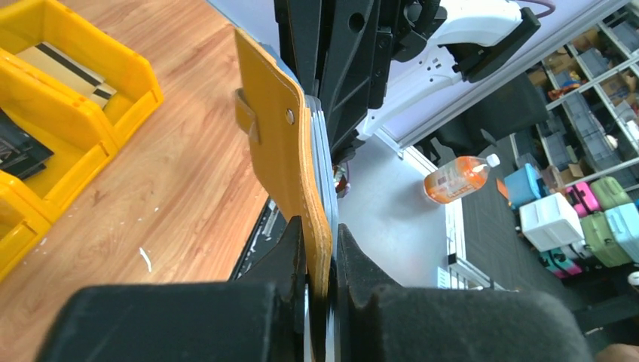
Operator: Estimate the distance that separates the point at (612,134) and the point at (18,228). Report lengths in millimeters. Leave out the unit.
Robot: 5613
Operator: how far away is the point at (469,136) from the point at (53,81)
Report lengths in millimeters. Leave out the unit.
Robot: 2498
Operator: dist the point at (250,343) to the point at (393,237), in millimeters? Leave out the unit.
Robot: 756
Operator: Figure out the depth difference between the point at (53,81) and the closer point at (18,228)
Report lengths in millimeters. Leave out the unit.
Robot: 50
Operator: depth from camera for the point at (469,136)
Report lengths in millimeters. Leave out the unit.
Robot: 2431
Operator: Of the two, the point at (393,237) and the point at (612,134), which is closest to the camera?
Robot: point at (393,237)
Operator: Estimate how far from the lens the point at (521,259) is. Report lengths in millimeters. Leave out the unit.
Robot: 3294
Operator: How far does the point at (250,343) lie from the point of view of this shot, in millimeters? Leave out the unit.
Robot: 33
